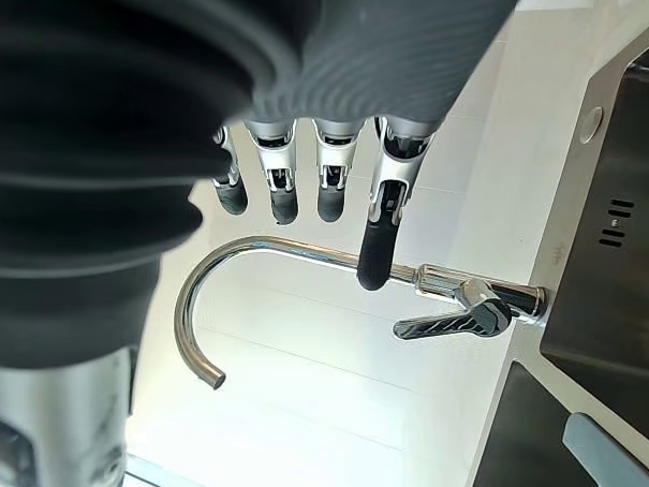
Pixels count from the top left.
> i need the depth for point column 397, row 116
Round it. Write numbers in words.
three inches
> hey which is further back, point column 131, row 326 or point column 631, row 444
point column 631, row 444
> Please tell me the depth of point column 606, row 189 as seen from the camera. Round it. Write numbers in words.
fourteen inches
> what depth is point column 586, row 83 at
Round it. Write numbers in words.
seventeen inches
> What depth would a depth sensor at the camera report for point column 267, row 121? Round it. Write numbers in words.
three inches
